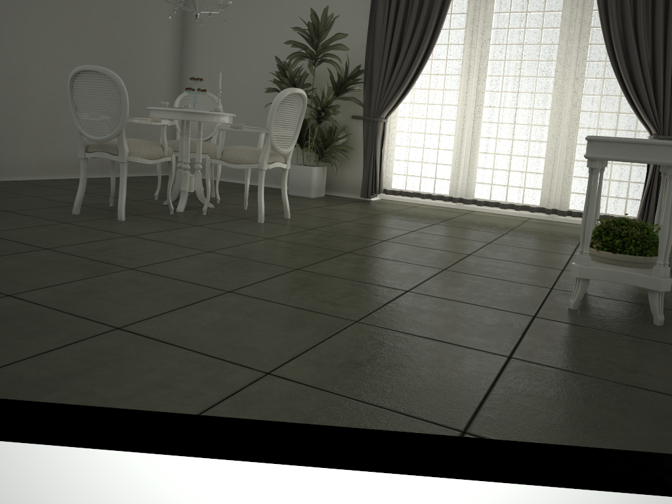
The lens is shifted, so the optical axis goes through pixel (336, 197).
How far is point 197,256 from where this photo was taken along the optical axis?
3175mm

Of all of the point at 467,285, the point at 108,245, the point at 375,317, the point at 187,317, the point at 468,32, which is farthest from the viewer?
the point at 468,32

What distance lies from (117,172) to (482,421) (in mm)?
6553

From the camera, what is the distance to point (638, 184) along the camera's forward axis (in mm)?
5450

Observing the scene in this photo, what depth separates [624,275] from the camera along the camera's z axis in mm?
2595

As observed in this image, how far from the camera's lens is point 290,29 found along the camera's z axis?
7.18 metres

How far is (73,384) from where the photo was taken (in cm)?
154

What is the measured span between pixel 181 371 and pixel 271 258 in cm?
159

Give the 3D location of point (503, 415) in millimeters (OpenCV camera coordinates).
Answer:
(450, 588, 1560)

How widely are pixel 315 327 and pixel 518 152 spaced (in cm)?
443

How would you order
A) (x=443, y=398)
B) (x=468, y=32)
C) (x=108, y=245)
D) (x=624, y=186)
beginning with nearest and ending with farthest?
(x=443, y=398) < (x=108, y=245) < (x=624, y=186) < (x=468, y=32)

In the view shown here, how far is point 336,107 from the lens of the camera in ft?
20.7

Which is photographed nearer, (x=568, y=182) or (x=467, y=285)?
(x=467, y=285)

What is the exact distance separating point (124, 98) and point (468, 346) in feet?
9.63

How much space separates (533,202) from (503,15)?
1.95 meters

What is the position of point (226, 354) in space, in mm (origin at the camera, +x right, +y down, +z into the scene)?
(-348, 497, 1835)

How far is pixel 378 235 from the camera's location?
4323 mm

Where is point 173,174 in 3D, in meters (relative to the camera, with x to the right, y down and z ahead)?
(-1.26, -0.18, 4.51)

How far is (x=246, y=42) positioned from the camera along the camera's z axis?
7485mm

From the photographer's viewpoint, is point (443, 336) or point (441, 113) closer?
point (443, 336)

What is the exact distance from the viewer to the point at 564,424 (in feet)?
5.05

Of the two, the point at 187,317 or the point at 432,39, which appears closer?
the point at 187,317

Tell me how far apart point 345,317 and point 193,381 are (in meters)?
0.81
